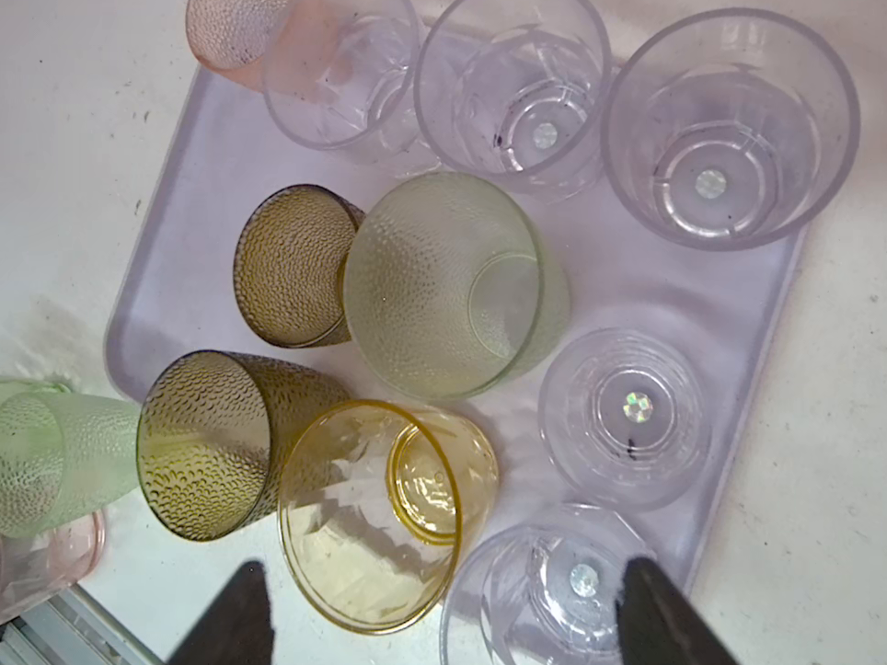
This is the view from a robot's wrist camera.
To line up with the lilac translucent tray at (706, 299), the gripper must shift right.
